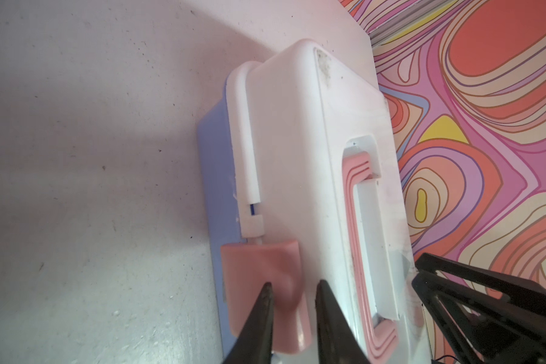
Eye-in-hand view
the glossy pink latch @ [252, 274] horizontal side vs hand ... left
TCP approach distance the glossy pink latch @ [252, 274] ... 1 centimeter
